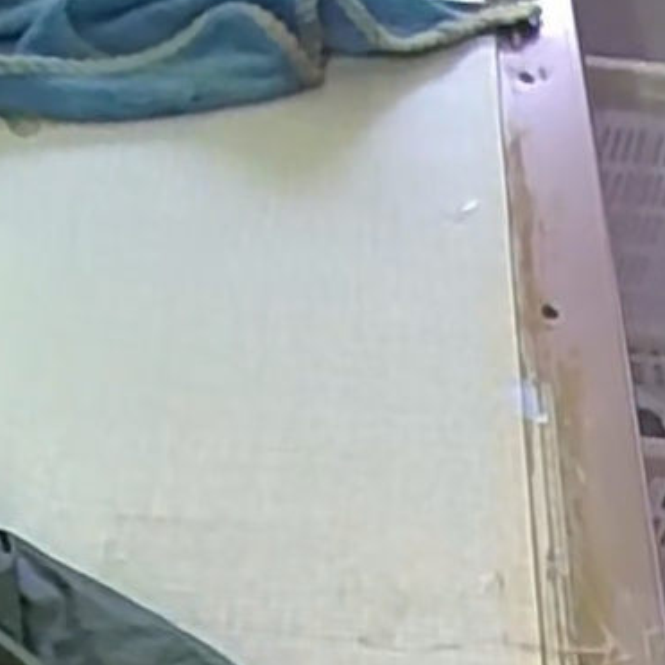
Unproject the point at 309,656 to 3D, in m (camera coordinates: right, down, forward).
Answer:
(-0.008, 0.118, 0.471)

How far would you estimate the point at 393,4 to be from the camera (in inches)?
28.62

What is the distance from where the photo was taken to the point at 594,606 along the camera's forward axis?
1.630 ft

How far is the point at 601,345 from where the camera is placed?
590 mm

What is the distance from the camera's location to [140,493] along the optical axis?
20.24 inches

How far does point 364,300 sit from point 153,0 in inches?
8.46

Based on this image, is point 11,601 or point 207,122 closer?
point 11,601

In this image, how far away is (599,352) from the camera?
587mm

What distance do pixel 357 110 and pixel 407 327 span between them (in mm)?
156

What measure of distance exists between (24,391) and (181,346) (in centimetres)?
6.9

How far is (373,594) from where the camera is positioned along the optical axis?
1.609ft

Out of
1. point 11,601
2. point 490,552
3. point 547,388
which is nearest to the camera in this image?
point 11,601

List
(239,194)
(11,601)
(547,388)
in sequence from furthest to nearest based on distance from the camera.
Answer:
1. (239,194)
2. (547,388)
3. (11,601)

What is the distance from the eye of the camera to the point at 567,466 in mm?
543

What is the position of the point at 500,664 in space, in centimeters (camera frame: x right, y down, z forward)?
(6.2, 12.2, 47.4)

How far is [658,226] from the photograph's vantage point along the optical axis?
175.6 cm

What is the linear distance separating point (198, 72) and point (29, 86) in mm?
86

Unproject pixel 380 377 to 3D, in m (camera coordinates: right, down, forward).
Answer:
(0.021, 0.020, 0.570)

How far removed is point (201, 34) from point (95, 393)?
234 millimetres

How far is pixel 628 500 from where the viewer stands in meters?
0.53

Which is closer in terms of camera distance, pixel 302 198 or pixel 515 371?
pixel 515 371

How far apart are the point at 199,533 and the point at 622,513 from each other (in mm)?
171

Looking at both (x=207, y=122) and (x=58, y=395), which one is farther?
(x=207, y=122)
